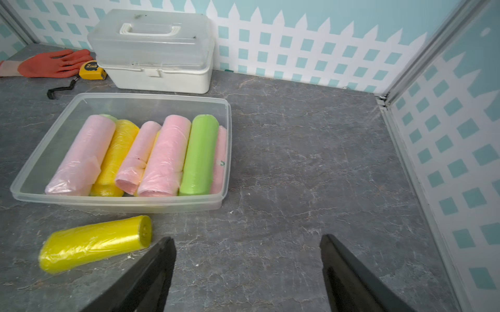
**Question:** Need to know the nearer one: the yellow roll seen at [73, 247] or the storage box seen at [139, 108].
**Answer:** the yellow roll

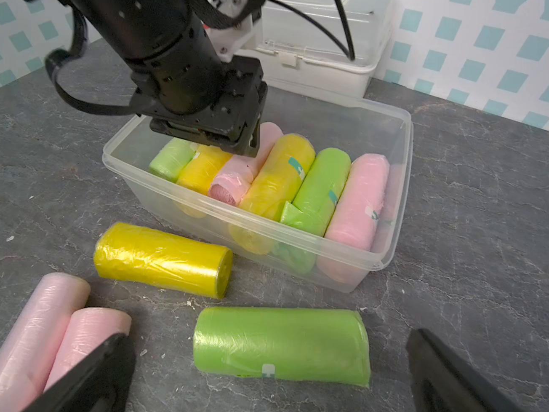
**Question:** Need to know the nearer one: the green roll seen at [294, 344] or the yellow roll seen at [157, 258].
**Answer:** the green roll

